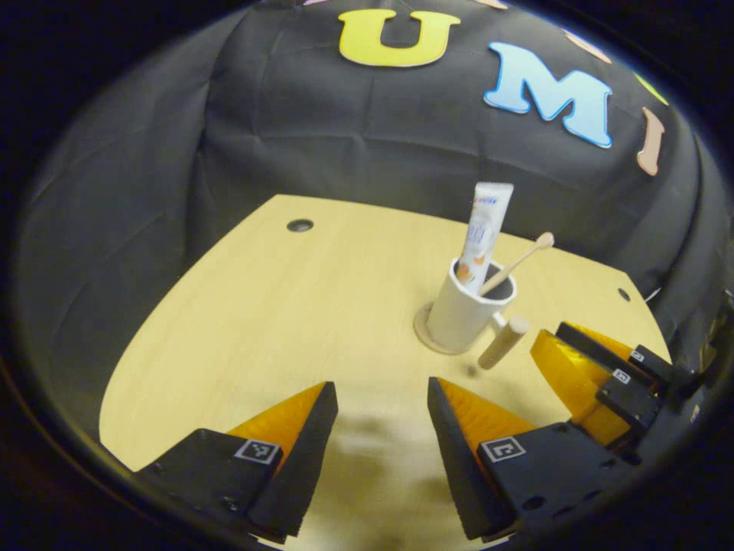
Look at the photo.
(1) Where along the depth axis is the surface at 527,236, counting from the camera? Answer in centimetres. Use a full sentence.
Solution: The surface at 527,236 is at a depth of 54.3 cm.
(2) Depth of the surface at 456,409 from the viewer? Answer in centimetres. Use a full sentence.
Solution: Looking through the camera, the surface at 456,409 is about 9.2 cm away.
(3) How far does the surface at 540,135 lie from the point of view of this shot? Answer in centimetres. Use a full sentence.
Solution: The image puts the surface at 540,135 at a depth of 39.5 cm.
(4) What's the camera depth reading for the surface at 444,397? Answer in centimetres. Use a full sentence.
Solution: From the lens, the surface at 444,397 is about 10.4 cm away.
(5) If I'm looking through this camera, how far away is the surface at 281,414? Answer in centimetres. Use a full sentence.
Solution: The image puts the surface at 281,414 at a depth of 8.9 cm.
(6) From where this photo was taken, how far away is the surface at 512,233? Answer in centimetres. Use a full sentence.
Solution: The image puts the surface at 512,233 at a depth of 57.0 cm.
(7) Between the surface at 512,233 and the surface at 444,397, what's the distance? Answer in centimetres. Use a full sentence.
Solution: The distance from the surface at 512,233 to the surface at 444,397 is 61.8 cm.
